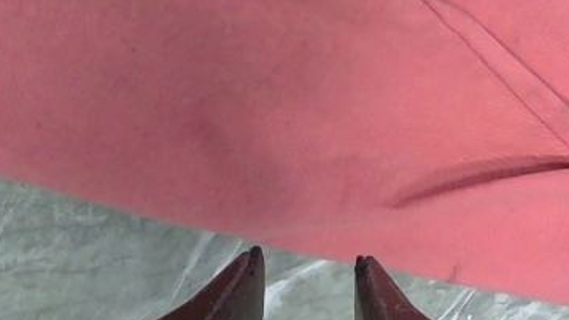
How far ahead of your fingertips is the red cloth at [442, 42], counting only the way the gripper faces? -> 106 millimetres
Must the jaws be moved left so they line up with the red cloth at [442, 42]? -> Nope
